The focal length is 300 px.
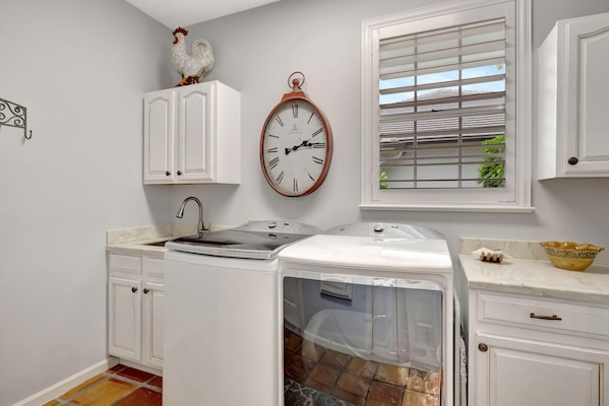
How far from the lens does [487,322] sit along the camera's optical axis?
1226 millimetres

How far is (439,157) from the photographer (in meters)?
1.78

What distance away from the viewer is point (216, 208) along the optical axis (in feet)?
8.22

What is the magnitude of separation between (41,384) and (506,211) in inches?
114

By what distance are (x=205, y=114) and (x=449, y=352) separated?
2.05 metres

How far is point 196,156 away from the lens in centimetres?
221

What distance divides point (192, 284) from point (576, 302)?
1608 millimetres

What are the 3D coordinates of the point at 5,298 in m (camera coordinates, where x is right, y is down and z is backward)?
(-1.64, 0.53, -1.69)

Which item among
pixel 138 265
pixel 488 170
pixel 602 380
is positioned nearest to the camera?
pixel 602 380

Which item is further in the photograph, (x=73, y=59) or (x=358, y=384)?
(x=73, y=59)

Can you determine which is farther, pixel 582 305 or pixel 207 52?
pixel 207 52

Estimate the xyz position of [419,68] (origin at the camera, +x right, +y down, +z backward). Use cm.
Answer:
(71, -83, -181)

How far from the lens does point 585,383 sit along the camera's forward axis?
1093mm

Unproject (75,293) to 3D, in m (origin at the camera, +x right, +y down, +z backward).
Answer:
(-1.51, 0.60, -2.02)

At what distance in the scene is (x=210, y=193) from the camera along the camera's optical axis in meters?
2.53

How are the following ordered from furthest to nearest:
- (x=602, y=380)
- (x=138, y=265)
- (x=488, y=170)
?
(x=138, y=265), (x=488, y=170), (x=602, y=380)

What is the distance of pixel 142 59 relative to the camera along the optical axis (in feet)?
7.96

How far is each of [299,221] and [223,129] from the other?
892mm

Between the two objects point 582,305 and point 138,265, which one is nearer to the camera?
point 582,305

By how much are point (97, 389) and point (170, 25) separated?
9.27ft

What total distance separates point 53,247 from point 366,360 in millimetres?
1970

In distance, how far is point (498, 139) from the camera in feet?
5.43

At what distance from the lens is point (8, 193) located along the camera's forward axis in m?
1.69
